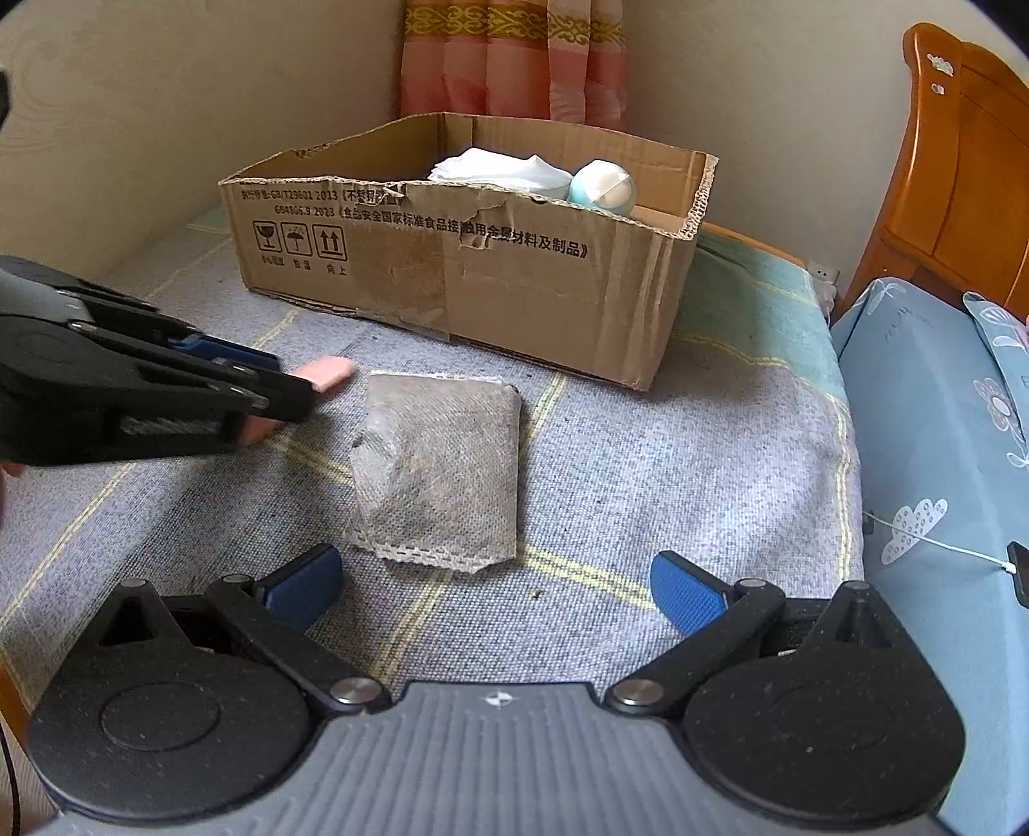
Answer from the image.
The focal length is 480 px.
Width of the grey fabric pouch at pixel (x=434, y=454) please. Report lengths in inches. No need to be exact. 2 inches
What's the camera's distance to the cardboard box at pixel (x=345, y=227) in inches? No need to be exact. 8 inches
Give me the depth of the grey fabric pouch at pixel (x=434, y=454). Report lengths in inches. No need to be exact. 7 inches
